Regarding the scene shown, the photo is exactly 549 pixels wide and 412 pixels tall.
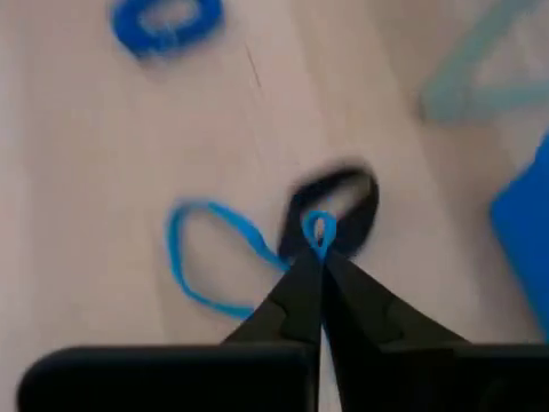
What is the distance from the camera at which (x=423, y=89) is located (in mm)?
201

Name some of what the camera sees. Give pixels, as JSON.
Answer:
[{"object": "thin blue band", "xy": [224, 252]}]

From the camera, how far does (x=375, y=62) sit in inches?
8.04

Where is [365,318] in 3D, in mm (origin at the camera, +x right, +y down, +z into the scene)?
(17, 21, 67)

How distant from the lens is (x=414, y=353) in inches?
2.09

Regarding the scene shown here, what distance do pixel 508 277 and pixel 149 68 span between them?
0.683ft

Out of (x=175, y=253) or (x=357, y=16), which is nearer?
(x=175, y=253)

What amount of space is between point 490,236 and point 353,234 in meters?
0.071

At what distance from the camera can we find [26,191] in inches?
6.75

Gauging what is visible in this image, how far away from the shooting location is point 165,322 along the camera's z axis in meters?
0.160

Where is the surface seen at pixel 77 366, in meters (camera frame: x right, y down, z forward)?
(-0.018, 0.015, 0.035)

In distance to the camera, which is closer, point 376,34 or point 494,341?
point 494,341

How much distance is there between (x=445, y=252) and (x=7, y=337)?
195mm

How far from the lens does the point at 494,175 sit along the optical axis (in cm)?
19.0

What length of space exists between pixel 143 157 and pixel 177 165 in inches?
0.66

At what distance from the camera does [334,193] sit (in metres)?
0.181

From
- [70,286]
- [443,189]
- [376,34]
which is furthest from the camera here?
[376,34]

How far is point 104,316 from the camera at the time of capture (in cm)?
15.9
